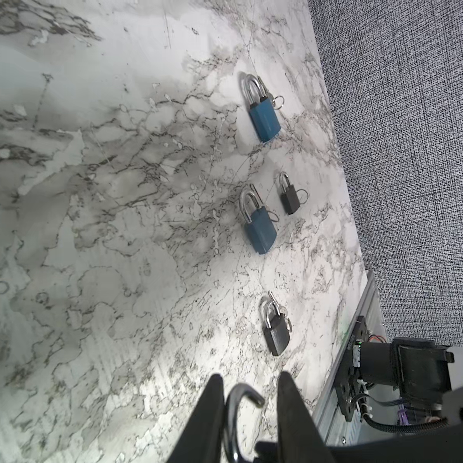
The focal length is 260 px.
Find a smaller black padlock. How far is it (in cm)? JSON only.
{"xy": [290, 201], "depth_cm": 34.3}
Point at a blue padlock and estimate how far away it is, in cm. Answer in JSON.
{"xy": [262, 110], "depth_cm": 30.4}
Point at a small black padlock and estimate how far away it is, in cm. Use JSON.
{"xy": [274, 330], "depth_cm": 26.7}
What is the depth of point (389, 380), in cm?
41.8
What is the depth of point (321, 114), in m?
0.547
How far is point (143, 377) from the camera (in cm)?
16.0
